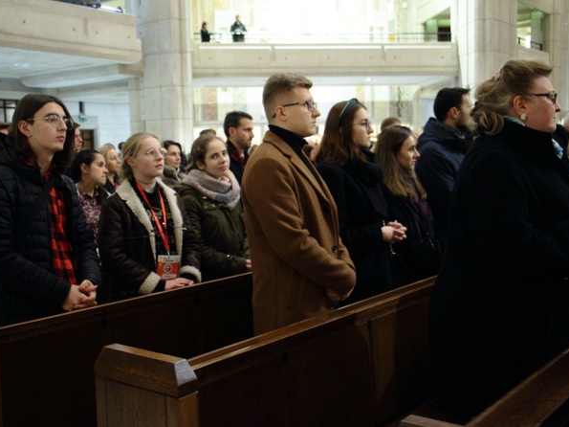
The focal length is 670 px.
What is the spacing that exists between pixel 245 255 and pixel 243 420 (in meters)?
2.06

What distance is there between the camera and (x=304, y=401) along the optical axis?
8.42 ft

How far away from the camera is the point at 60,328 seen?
9.63 ft

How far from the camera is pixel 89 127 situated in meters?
19.3

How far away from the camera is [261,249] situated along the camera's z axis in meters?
2.86

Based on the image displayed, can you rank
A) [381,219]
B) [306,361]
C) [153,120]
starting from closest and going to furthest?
[306,361] < [381,219] < [153,120]

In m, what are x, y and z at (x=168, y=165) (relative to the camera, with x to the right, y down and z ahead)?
(-1.29, -0.54, 7.55)

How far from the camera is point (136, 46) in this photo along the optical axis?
15.3m

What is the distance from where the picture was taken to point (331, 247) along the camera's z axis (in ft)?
9.69

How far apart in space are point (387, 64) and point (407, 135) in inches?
607

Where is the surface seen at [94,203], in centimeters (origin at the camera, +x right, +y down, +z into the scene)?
(-149, -8, 530)

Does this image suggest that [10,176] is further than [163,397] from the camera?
Yes

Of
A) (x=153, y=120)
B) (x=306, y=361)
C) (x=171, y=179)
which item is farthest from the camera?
(x=153, y=120)

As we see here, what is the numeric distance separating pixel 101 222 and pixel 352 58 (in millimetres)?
15747

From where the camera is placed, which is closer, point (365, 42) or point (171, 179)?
point (171, 179)

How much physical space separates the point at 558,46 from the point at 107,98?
1452 cm

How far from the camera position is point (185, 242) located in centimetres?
395

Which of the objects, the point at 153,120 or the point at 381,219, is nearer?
the point at 381,219

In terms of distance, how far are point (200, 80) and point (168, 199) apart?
1466 centimetres

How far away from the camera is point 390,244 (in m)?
3.77

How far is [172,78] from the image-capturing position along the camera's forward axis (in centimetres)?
1637

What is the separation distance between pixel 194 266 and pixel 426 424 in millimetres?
2585

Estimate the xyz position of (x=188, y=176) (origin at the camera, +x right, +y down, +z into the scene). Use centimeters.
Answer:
(-60, -23, 424)
